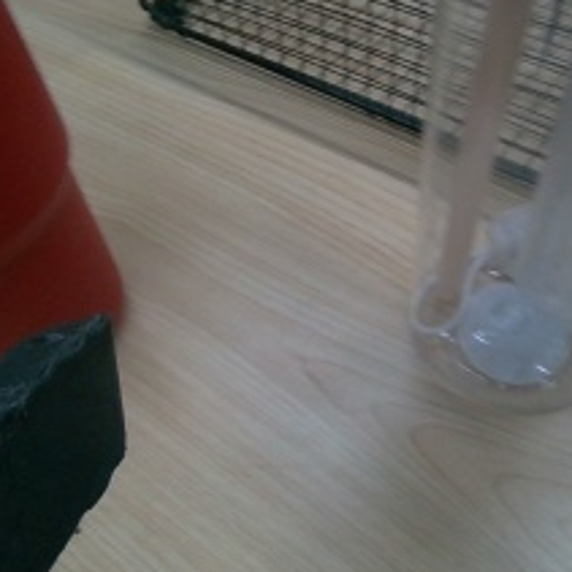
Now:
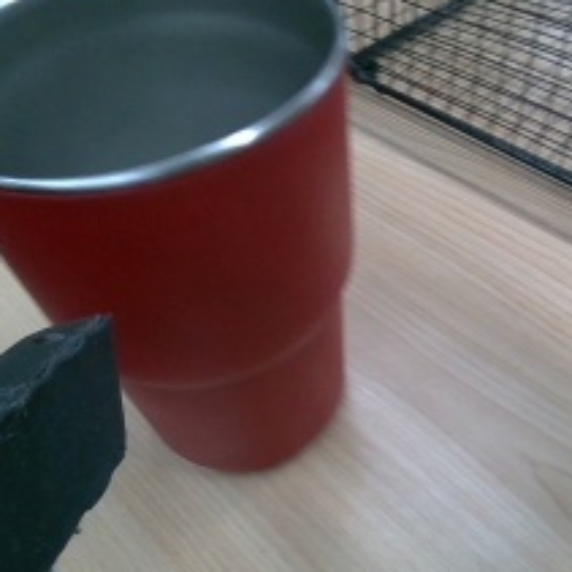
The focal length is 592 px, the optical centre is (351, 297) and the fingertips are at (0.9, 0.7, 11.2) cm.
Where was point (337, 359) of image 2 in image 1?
[110, 275]
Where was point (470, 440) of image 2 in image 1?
[245, 346]
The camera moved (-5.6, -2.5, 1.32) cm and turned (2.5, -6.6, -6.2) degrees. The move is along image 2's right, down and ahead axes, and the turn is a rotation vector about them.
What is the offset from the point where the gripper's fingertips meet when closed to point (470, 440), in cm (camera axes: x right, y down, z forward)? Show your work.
In image 1: (245, 346)
Lens distortion: small
Corrected for the turn = (245, 346) rotated by (-2.5, 6.6, 6.2) degrees = (308, 363)
Shift in x = 308 − 470 = -162 px
Pixels from centre = 308 − 351 = -43 px
Depth = (focal length × move right − pixels from centre × move ahead) ÷ shift = (592 × (-5.6) − (-43) × 1.32) ÷ (-162) = (-3315.2 − (-56.76)) ÷ (-162) = -3258.44 ÷ (-162) = 20.1 cm
Right of the camera = (x − centre x) × depth ÷ focal length = (470 − 351) × 20.1 ÷ 592 = 4.0 cm
Down from the camera = (y − centre y) × depth ÷ focal length = (440 − 297) × 20.1 ÷ 592 = 4.9 cm
Offset = (right, down, depth) − fingertips = (4.0, 4.9, 20.1) − (0.9, 0.7, 11.2) = (3.1, 4.2, 8.9) cm
Between the fingers? no
